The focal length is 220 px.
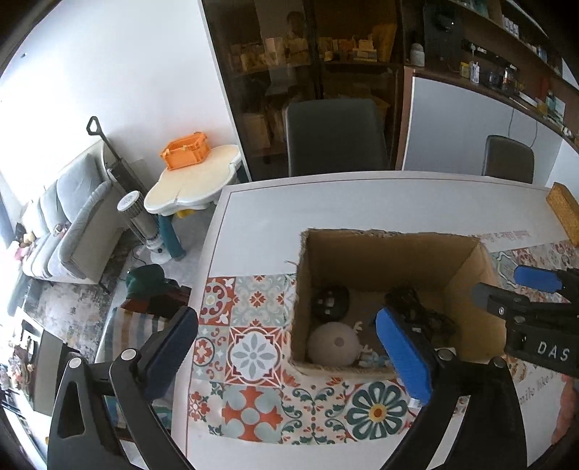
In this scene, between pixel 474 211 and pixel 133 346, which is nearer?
pixel 133 346

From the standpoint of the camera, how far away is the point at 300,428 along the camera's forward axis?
9.11 inches

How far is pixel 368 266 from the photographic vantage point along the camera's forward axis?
0.279 meters

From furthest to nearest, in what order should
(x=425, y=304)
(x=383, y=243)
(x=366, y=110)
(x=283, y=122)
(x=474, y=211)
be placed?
(x=283, y=122), (x=366, y=110), (x=474, y=211), (x=425, y=304), (x=383, y=243)

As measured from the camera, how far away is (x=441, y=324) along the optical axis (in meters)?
0.247

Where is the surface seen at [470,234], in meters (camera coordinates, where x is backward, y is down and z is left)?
(-0.379, -0.027, -0.417)

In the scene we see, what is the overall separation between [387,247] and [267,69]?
98.2 cm

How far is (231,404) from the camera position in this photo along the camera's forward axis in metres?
0.263

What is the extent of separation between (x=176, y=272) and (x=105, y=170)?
103.8cm

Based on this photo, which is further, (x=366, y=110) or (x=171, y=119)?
(x=171, y=119)

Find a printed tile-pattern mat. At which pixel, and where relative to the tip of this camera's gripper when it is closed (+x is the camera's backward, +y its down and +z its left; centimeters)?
(253, 347), offset (-18.9, 12.4, 5.3)

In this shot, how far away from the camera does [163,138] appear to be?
129.2 centimetres

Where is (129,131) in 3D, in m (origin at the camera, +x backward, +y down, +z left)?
(-1.199, -0.868, 1.194)

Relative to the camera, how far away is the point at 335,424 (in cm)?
22.8

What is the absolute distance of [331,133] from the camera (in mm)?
742

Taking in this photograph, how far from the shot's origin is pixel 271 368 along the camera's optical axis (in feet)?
0.966

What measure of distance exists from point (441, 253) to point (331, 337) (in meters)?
0.179

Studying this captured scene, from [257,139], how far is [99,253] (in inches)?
56.12
